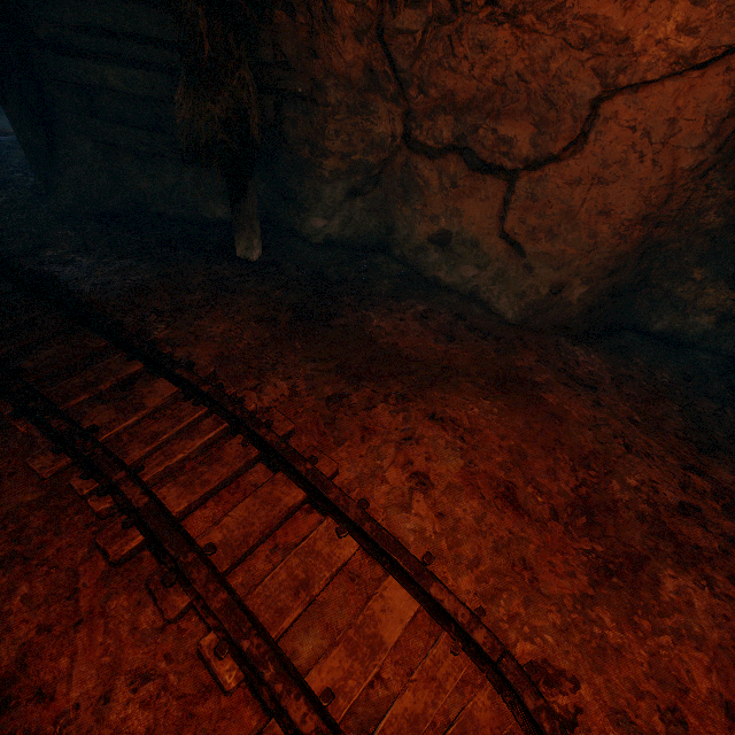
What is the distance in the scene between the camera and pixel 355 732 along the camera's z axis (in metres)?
1.50

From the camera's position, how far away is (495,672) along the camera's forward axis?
1.61 metres

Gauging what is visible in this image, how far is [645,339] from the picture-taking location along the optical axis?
403 centimetres

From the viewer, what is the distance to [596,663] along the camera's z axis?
1.66m

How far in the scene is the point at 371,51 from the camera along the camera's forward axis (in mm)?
3252

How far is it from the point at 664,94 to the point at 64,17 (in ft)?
17.7

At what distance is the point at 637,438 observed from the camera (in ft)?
9.19

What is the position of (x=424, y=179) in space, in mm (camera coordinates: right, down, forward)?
(607, -2005, 3924)

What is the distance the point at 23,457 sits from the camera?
6.91 feet

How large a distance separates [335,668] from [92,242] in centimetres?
473

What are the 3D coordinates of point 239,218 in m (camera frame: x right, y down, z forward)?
(-1.40, -1.62, 4.01)

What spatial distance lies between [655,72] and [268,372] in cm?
373

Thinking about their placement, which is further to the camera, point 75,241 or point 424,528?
point 75,241

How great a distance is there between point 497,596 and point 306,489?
1143 mm

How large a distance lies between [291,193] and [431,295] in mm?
2140

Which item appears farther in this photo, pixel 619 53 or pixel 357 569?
pixel 619 53

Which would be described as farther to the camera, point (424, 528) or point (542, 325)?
point (542, 325)

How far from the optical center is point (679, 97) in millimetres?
2752

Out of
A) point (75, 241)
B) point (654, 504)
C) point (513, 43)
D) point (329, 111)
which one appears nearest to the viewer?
point (654, 504)

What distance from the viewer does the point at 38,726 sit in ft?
4.57

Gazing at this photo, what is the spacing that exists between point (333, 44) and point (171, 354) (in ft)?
9.90

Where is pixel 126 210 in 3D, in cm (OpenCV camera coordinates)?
(-309, -202, 473)

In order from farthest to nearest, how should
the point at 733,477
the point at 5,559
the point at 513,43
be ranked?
the point at 513,43, the point at 733,477, the point at 5,559
